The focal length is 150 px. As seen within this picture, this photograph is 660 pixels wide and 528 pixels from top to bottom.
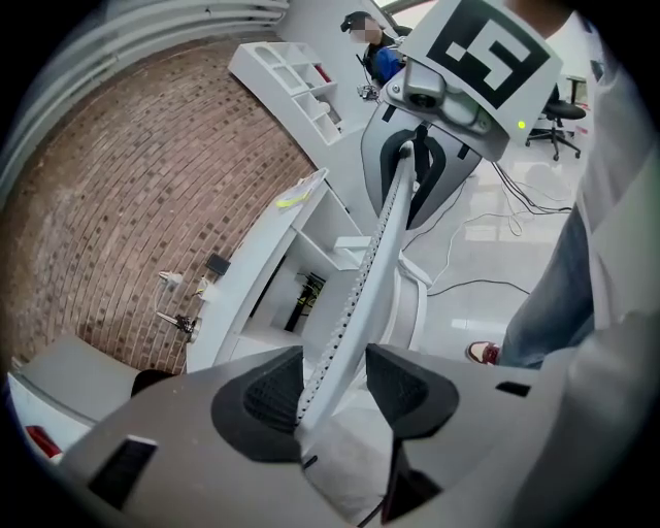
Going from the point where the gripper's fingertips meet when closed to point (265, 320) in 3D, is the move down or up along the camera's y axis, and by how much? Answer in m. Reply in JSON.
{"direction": "down", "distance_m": 0.335}

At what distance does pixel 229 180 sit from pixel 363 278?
121.7 cm

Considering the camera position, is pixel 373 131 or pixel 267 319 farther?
pixel 267 319

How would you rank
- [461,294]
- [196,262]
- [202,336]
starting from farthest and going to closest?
[196,262], [461,294], [202,336]

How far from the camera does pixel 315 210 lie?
3.209 feet

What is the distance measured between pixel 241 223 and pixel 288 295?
25.22 inches

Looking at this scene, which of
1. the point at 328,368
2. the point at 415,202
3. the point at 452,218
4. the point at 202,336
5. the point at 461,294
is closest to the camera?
the point at 328,368

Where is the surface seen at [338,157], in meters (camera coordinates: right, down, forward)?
(0.055, -0.933, 1.183)

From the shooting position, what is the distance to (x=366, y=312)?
0.314ft

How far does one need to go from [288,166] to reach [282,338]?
1.346 meters

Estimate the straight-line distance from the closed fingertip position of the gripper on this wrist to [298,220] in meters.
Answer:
0.633

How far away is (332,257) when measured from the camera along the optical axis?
133.2cm

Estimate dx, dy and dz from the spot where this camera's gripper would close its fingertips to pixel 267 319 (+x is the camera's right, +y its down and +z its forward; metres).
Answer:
(-0.468, 0.329, 0.917)

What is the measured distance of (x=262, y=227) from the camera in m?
0.825

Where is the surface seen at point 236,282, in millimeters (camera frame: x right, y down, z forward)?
(-423, 74, 624)

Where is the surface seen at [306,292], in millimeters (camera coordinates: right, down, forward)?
(-225, 238, 1347)

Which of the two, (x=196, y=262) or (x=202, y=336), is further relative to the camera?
(x=196, y=262)

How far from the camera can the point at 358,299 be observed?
0.329ft

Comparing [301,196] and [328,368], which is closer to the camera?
[328,368]

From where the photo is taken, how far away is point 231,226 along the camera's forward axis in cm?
92.9

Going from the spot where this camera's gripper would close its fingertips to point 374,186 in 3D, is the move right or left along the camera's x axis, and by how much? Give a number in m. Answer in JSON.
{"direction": "right", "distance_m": 0.031}

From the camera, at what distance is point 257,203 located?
41.12 inches

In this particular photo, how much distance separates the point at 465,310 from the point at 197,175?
1.738 metres

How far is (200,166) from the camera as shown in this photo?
0.722 metres

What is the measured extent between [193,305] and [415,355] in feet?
3.835

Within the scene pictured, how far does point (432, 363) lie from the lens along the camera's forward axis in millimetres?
64

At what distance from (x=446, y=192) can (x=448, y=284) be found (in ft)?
2.864
